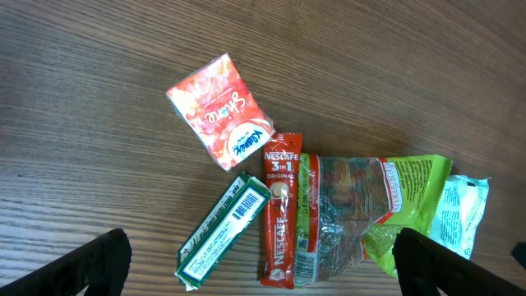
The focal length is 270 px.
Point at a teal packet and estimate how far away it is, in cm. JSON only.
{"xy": [245, 197], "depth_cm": 20.9}
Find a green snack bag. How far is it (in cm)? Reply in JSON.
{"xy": [417, 173], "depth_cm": 25.9}
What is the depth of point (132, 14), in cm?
19.0
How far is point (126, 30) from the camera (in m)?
0.190
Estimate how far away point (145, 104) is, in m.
0.203
